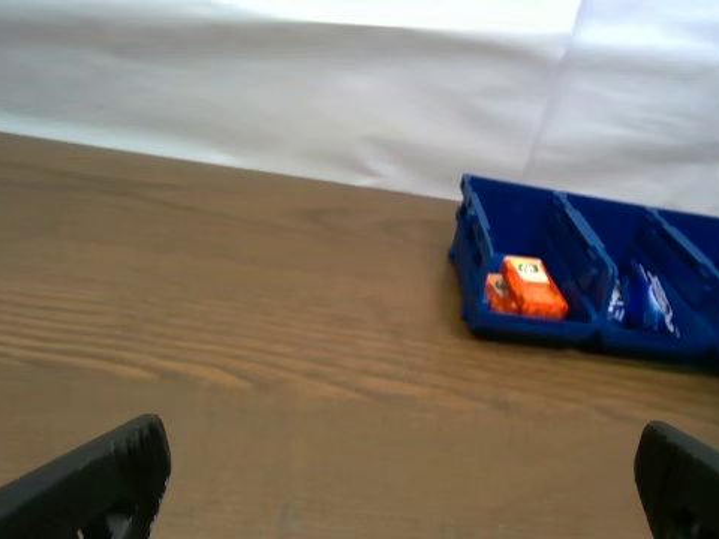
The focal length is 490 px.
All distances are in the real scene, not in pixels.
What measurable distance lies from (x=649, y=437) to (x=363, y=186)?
21.43 inches

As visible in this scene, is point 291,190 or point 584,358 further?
point 291,190

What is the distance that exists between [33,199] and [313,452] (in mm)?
381

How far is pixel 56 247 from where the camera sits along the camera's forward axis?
419mm

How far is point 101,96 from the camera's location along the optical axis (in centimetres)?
56.9

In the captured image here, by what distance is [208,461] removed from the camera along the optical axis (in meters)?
0.271

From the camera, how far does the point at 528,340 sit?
0.394 metres

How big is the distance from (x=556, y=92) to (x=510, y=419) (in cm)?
38.5

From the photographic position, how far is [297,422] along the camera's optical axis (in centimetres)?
30.0

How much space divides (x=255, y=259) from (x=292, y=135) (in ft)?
0.658

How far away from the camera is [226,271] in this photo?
422 mm

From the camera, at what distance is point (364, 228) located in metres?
0.524

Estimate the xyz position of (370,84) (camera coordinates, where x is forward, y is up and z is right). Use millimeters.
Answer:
(538, 205, 13)

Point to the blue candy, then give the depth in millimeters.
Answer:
(647, 300), 390 millimeters

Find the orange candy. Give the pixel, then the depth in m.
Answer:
(526,288), 0.378 m

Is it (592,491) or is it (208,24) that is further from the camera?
(208,24)

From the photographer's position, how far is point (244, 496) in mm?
257

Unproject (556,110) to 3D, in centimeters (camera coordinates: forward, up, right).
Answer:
(54.1, 18.3, 22.6)

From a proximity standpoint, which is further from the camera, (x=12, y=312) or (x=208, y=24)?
(x=208, y=24)
